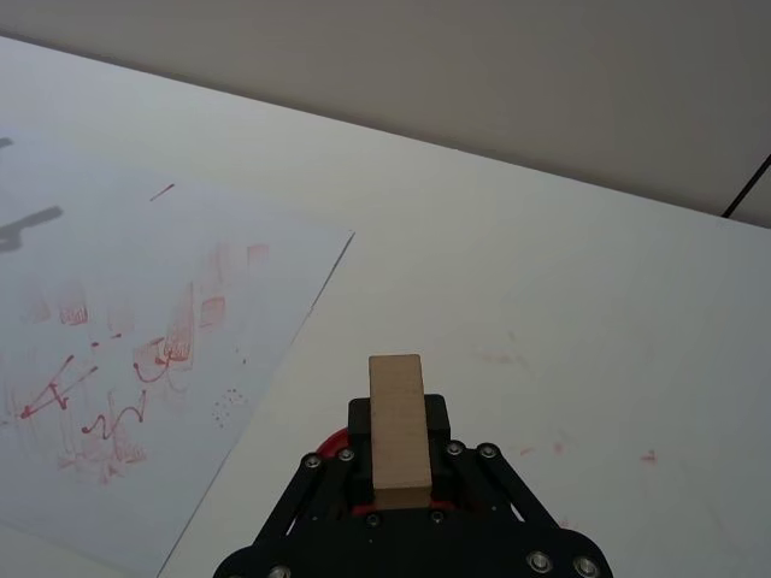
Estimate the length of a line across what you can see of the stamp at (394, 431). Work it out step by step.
True size ≈ 1.7 cm
Opposite edges: (371, 432), (427, 430)
Size in pixels = √((427 - 371)² + (432 - 430)²) = 56 px
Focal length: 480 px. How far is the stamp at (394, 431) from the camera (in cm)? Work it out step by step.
Depth = focal length · true size / size in pixels = 480 · 1.7 / 56 = 14.6 cm
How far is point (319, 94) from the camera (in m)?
0.389
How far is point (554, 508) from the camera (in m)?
0.205
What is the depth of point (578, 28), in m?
0.303
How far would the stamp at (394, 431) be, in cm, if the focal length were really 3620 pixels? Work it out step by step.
Depth = focal length · true size / size in pixels = 3620 · 1.7 / 56 = 109.9 cm
